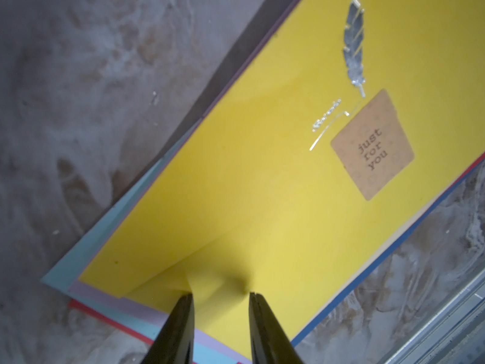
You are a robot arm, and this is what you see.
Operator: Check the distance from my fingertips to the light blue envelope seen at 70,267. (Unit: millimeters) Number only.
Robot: 65
